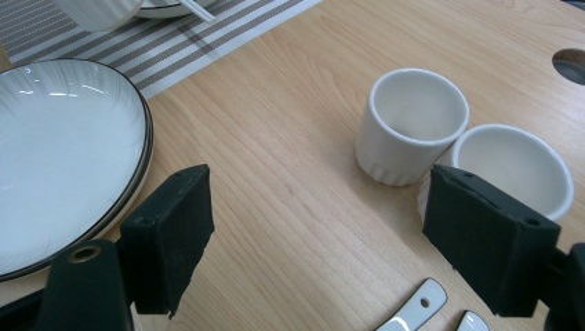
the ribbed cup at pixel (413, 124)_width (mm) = 58
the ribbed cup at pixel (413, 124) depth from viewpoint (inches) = 9.1
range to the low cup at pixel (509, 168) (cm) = 19.0
